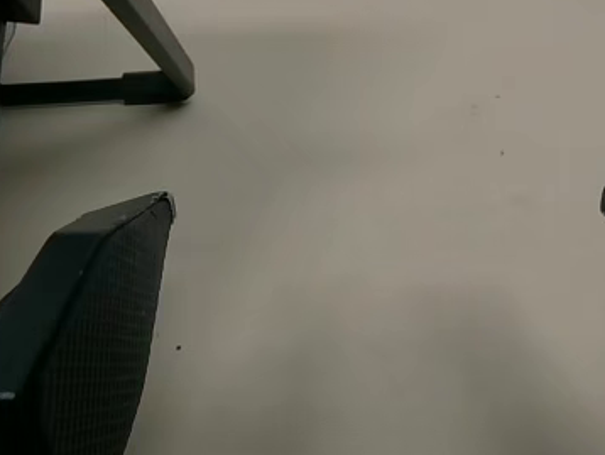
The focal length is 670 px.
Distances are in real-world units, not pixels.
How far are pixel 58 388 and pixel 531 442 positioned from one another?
8.5 cm

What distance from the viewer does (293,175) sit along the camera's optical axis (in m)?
0.194

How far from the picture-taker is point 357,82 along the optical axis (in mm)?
232

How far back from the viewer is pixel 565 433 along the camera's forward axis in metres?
0.117

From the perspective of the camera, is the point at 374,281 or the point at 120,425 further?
the point at 374,281

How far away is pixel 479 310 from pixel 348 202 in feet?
0.175

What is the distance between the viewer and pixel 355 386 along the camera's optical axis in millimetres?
133

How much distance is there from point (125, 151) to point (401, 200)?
86 millimetres

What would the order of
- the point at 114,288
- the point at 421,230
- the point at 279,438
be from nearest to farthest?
the point at 114,288, the point at 279,438, the point at 421,230

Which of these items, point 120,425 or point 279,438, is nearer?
point 120,425

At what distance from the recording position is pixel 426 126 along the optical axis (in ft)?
0.690

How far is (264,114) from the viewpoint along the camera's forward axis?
21.9 cm

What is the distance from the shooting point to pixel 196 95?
8.96 inches

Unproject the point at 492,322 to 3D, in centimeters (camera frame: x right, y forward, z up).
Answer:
(3.9, 14.0, -1.9)

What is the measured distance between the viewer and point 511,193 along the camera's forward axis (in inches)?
7.15

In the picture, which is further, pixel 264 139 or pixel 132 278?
pixel 264 139

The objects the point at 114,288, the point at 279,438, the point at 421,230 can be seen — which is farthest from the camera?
the point at 421,230

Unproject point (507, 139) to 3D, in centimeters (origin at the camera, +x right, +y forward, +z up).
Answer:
(6.3, 20.2, 2.7)

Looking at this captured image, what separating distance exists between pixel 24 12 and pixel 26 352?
74mm

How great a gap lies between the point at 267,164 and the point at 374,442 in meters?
0.096

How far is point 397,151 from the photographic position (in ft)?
0.658

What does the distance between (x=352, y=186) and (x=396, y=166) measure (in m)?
0.016

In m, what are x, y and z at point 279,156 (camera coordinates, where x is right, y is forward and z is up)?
(-0.007, 0.201, 0.022)
